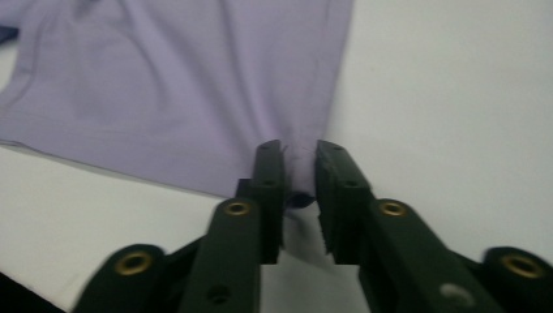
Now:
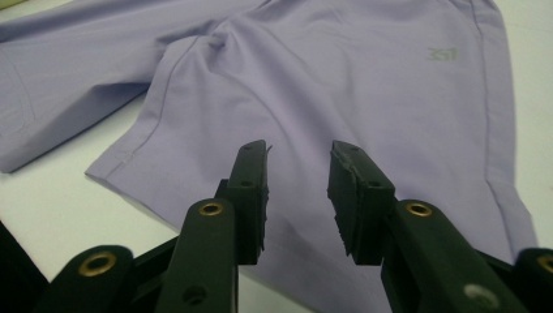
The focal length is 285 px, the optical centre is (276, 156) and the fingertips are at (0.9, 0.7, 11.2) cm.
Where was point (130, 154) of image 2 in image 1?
[5, 109]
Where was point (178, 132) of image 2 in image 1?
[54, 82]
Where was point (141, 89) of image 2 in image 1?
[7, 33]
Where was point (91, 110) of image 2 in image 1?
out of view
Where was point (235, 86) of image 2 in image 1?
[103, 31]
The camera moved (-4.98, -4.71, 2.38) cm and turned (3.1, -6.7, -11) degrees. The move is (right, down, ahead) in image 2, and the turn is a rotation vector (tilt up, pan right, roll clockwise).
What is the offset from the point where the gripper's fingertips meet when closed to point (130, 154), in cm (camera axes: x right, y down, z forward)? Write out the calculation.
In image 1: (5, 109)
Lens distortion: small
With the camera's turn undone = (5, 109) rotated by (-3.1, 6.7, 11) degrees = (75, 86)
Disparity in y = 86 - 154 = -68 px
Pixels from centre = 86 - 156 = -70 px
Depth = (focal length * move down - pixels from centre * move ahead) / disparity = (285 * (-4.71) - (-70) * 2.38) / (-68) = (-1342.35 - (-166.6)) / (-68) = -1175.75 / (-68) = 17.3 cm
Right of the camera = (x - centre x) * depth / focal length = (130 - 276) * 17.3 / 285 = -8.9 cm
Down from the camera = (y - centre y) * depth / focal length = (154 - 156) * 17.3 / 285 = -0.1 cm
From the fingertips = (right, down, depth) - fingertips = (-8.9, -0.1, 17.3) - (0.9, 0.7, 11.2) = (-9.8, -0.8, 6.1) cm
Between the fingers? no
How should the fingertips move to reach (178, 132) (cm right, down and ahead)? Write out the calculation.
In image 1: (54, 82)
Lens distortion: small
With the camera's turn undone = (54, 82) rotated by (-3.1, 6.7, 11) degrees = (121, 69)
Disparity in y = 69 - 132 = -63 px
Pixels from centre = 69 - 156 = -87 px
Depth = (focal length * move down - pixels from centre * move ahead) / disparity = (285 * (-4.71) - (-87) * 2.38) / (-63) = (-1342.35 - (-207.06)) / (-63) = -1135.29 / (-63) = 18.0 cm
Right of the camera = (x - centre x) * depth / focal length = (178 - 276) * 18.0 / 285 = -6.2 cm
Down from the camera = (y - centre y) * depth / focal length = (132 - 156) * 18.0 / 285 = -1.5 cm
From the fingertips = (right, down, depth) - fingertips = (-6.2, -1.5, 18.0) - (0.9, 0.7, 11.2) = (-7.1, -2.2, 6.8) cm
Between the fingers? no
